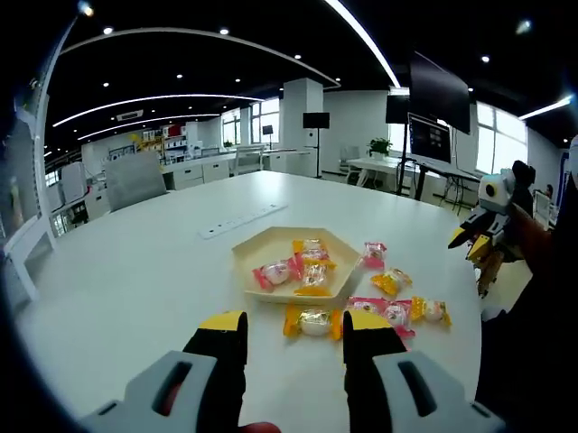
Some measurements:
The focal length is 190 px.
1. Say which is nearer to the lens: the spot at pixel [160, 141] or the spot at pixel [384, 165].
The closer one is the spot at pixel [384, 165].
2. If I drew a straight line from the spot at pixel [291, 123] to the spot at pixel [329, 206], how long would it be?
Estimated: 4.22 m.
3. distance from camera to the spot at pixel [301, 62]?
2.79 m or so.
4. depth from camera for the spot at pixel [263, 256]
Somewhere near 0.34 m.
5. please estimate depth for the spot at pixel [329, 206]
The depth is 0.62 m.
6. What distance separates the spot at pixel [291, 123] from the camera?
It's roughly 4.16 m from the lens.
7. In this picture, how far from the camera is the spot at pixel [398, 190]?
Its depth is about 1.71 m.
